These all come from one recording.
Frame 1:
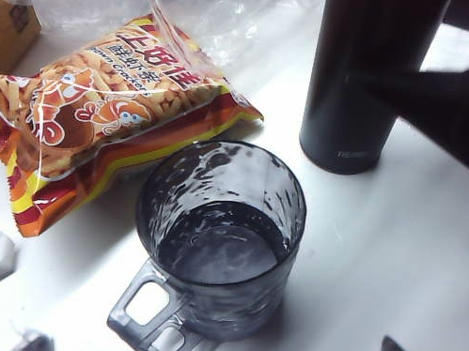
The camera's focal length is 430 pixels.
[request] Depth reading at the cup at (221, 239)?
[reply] ~27.2 centimeters.
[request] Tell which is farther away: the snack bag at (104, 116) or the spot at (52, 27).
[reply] The spot at (52, 27).
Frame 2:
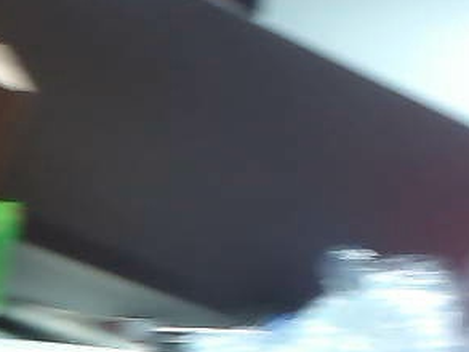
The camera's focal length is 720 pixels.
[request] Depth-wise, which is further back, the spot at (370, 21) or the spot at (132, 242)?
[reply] The spot at (370, 21).
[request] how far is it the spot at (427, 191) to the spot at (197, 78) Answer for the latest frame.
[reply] ~27.8 centimeters.
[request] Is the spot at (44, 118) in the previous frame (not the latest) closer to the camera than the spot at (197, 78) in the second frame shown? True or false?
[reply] True.
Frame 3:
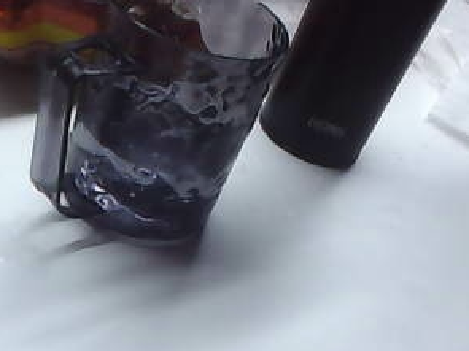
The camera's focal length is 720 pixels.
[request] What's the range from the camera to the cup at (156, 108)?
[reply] ~27.3 centimeters.
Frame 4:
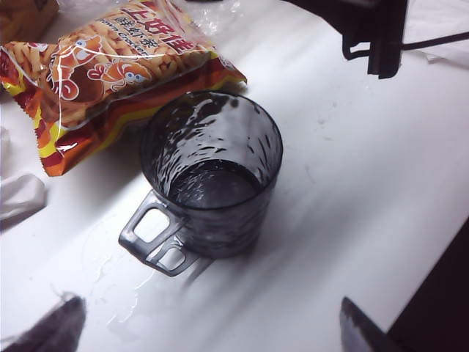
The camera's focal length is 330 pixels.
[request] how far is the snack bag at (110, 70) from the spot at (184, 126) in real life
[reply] ~8.2 centimeters.
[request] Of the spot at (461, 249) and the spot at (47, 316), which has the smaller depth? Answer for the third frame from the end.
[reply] The spot at (47, 316).
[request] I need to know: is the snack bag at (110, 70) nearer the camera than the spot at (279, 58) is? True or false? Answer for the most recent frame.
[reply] True.
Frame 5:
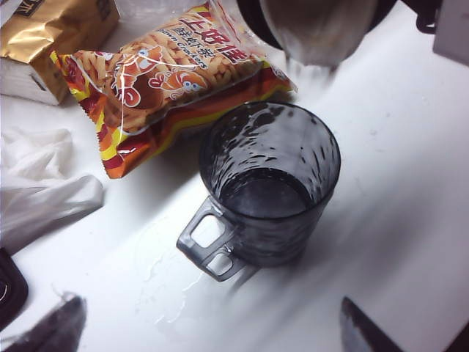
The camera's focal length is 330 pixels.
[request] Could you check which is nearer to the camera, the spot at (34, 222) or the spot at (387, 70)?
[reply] The spot at (34, 222).
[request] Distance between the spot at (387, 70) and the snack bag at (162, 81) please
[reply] ~22.9 centimeters.
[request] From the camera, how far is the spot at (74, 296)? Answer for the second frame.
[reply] ~72.9 centimeters.
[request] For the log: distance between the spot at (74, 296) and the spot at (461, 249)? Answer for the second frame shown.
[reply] ~43.0 centimeters.
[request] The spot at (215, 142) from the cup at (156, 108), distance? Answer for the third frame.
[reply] ~2.9 centimeters.
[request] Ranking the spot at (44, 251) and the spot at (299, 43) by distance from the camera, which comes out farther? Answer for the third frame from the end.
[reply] The spot at (299, 43).
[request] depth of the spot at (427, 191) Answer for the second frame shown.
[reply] ~80.1 centimeters.
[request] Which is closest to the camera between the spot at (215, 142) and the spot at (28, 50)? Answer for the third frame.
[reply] The spot at (215, 142).
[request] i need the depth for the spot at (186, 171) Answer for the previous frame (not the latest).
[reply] ~24.8 centimeters.
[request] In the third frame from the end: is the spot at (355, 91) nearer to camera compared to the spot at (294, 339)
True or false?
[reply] False.
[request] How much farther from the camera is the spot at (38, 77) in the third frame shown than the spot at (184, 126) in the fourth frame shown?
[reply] 18.6 centimeters.
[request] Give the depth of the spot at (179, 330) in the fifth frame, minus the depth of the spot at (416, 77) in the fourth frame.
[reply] -11.4 centimeters.
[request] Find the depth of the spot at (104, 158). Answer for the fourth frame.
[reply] ~28.2 centimeters.
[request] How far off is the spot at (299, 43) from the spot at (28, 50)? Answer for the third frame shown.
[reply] ~14.8 centimeters.
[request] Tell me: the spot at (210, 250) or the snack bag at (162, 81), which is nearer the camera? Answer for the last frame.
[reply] The spot at (210, 250).
